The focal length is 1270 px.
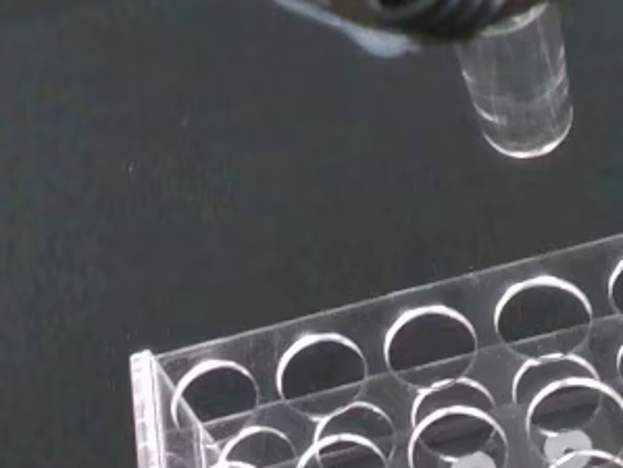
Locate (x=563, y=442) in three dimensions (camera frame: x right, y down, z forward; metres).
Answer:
(0.061, 0.050, 0.314)

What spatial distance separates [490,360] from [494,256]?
0.128ft

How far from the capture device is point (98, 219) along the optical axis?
1.295ft

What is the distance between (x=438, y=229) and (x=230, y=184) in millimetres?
68

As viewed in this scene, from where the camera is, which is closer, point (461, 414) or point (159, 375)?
point (159, 375)

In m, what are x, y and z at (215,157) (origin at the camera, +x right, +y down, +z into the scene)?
(-0.030, -0.024, 0.396)

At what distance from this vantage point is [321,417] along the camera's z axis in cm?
32.5

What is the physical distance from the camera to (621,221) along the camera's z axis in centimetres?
35.2

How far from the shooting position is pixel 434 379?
12.82 inches

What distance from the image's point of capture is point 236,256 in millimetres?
374

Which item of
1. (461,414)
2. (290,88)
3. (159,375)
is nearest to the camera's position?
(159,375)

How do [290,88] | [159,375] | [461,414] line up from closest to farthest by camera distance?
[159,375] → [461,414] → [290,88]

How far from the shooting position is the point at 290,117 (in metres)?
0.40

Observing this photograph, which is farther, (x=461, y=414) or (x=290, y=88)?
(x=290, y=88)

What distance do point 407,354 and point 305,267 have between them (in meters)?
0.04

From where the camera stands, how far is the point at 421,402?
1.061ft

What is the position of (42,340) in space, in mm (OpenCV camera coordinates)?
(-80, 32, 375)

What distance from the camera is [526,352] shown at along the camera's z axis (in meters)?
0.32

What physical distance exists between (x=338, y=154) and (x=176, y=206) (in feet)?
0.17

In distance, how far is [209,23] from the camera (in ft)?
1.41

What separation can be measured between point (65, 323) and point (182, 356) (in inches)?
4.34

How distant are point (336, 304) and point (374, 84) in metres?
0.08
